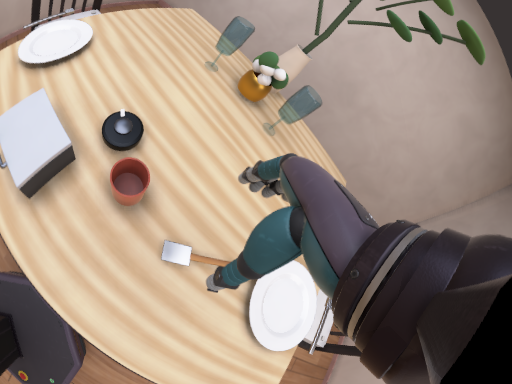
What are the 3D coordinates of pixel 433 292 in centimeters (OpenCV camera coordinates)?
(4.7, 2.7, 3.2)

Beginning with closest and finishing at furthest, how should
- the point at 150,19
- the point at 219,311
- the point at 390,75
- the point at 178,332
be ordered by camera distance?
the point at 178,332 < the point at 219,311 < the point at 150,19 < the point at 390,75

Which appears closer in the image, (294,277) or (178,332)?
(178,332)

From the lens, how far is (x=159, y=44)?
1.494ft

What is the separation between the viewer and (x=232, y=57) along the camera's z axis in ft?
2.214

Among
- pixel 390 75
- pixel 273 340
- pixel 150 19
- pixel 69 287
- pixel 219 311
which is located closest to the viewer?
pixel 69 287

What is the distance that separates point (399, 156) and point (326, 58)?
1263 millimetres

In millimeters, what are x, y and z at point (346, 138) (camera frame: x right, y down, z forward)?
(973, -575, 1917)

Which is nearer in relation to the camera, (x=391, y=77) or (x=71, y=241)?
(x=71, y=241)

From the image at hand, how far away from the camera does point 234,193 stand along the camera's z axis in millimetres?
461

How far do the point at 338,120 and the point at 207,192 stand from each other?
1.873m

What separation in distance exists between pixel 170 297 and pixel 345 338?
2.238m

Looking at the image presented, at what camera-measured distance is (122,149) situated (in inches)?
12.15

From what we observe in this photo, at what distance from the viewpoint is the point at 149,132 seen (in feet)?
1.207

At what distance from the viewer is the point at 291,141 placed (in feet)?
2.313

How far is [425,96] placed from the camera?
120.8 centimetres

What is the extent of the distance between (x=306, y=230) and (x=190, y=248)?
307 millimetres

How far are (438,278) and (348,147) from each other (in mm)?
2222

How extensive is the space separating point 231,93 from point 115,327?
2.214 ft

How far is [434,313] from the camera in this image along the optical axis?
0.021 m

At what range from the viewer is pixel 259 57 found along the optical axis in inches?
19.84

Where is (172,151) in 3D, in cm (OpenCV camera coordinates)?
(-17.9, -8.7, 39.2)
